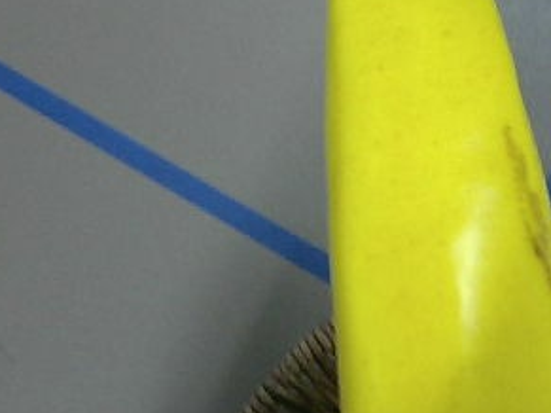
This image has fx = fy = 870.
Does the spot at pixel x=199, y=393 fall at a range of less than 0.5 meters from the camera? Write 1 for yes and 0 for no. 1
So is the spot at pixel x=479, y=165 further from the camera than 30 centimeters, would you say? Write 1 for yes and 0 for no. 0
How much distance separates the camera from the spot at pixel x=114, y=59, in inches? 15.5 inches
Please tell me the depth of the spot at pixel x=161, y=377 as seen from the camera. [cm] 37.3 centimeters
